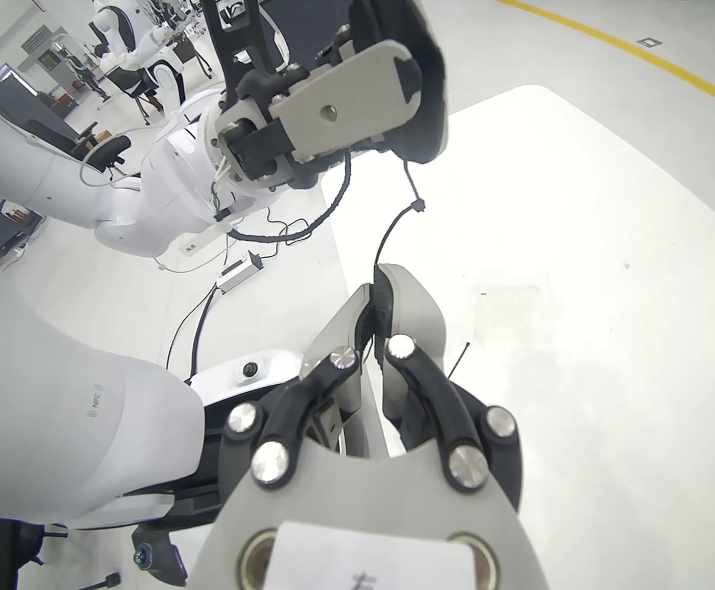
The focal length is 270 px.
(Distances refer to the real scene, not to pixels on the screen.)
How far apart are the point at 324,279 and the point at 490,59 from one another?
2052mm

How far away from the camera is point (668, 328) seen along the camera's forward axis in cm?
32.3

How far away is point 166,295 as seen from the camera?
1.64m

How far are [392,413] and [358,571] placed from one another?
0.148ft

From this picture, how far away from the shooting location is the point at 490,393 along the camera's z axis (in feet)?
1.14

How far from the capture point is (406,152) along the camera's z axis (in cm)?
10.0

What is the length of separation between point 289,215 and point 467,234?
145.2cm

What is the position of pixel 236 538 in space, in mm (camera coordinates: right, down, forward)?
(-25, 49, 48)

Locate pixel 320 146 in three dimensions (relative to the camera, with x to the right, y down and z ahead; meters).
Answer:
(-0.017, -0.050, 0.097)

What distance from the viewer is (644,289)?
35.3 centimetres

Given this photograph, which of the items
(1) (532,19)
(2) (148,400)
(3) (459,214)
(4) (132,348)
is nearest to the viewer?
(2) (148,400)

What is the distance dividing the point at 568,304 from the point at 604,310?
41mm

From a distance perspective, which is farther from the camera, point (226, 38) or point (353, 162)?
point (353, 162)

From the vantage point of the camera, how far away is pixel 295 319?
51.41 inches

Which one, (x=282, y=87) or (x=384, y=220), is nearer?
(x=282, y=87)

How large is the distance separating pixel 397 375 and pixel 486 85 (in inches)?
90.56

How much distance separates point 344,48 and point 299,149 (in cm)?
5.0

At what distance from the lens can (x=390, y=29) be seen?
0.08 m

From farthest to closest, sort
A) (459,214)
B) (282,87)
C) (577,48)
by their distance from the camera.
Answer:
(577,48) → (459,214) → (282,87)

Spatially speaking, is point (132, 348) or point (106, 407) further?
point (132, 348)

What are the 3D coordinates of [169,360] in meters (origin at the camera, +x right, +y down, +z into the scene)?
(-1.056, 0.415, 1.375)

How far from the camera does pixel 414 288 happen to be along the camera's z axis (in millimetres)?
110

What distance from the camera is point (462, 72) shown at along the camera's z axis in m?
1.94
